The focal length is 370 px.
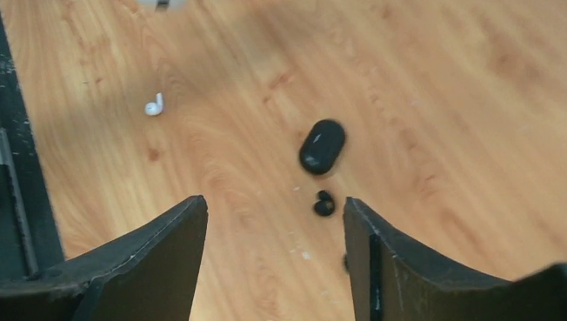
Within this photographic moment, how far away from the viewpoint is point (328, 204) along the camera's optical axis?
0.383 meters

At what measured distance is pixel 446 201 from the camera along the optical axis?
38.8 centimetres

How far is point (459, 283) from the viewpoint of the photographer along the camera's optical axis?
6.2cm

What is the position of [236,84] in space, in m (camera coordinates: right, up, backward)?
(-0.056, 0.091, -0.452)

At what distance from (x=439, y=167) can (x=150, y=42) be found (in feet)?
1.263

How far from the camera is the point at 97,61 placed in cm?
47.0

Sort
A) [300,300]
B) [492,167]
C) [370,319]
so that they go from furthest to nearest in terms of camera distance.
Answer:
[492,167]
[300,300]
[370,319]

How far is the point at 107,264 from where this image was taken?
0.081 meters

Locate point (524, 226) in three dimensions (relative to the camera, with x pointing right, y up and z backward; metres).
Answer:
(0.247, -0.068, -0.376)

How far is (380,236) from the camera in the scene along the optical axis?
3.83 inches

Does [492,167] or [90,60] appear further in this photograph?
[90,60]

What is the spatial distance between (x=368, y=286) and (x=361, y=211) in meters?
0.026

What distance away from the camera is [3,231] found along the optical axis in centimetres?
37.8

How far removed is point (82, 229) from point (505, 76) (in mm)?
515

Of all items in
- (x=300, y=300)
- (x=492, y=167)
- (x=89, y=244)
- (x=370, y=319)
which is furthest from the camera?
(x=492, y=167)

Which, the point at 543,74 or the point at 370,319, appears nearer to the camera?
the point at 370,319

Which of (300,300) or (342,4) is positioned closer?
(300,300)

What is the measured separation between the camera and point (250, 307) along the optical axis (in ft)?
1.139

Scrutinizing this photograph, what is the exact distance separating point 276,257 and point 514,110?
32.6 cm

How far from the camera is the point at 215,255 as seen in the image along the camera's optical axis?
1.207 ft

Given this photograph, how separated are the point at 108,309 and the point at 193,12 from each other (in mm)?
498

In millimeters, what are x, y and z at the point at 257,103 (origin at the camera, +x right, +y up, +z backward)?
(-30, 68, -441)

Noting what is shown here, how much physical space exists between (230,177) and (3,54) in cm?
36.3
